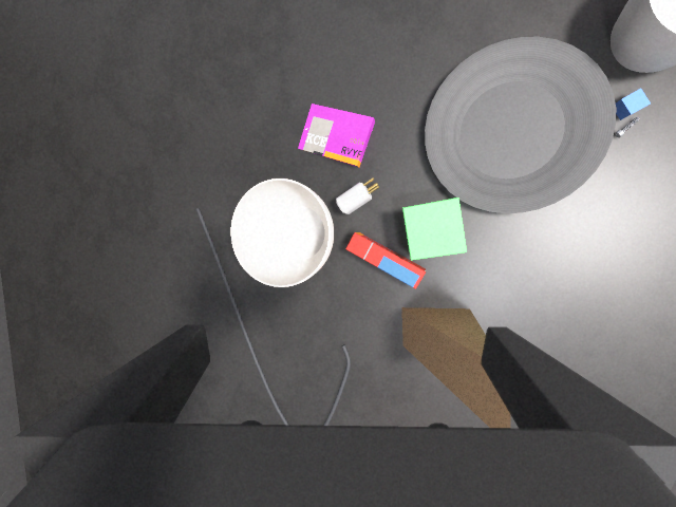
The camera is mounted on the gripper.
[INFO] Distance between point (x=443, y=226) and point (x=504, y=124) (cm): 15.6
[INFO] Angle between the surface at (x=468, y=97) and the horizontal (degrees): 21
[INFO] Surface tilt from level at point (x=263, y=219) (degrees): 59
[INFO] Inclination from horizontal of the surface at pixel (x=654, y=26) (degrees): 88
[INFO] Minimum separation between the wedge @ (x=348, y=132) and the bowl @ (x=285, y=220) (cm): 6.0
